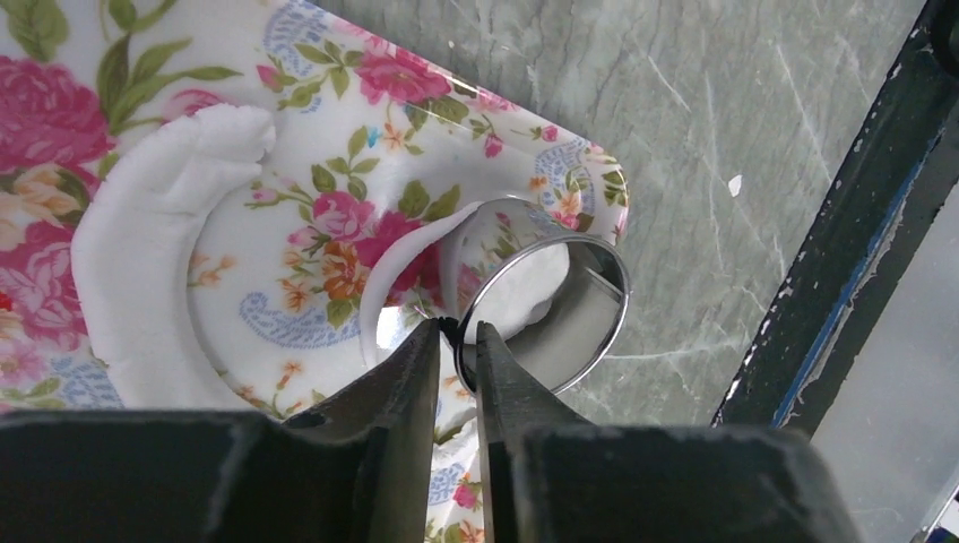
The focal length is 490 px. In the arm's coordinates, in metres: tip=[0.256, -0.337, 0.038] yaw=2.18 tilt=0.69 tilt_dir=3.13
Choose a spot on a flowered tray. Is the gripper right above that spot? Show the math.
Flowered tray: pixel (339, 113)
Going straight down, the gripper lands at: (431, 303)
Offset right in the image: about -0.026 m
Offset up in the image: about 0.064 m
Image right, in the arm's axes = (cos(yaw), sin(yaw)) = (cos(2.18), sin(2.18)) = (-0.572, 0.820)
Image up, in the arm's axes = (-sin(yaw), cos(yaw)) = (-0.820, -0.572)
Move = offset right * image right + offset up * image up = -0.026 * (-0.572, 0.820) + 0.064 * (-0.820, -0.572) = (-0.038, -0.058) m
New position = tip + move = (0.256, -0.337) + (-0.038, -0.058) = (0.218, -0.395) m
Length of the move = sqrt((-0.038)^2 + (-0.058)^2) = 0.069 m
Lined up (within 0.02 m)? 0.069 >= 0.02, so no
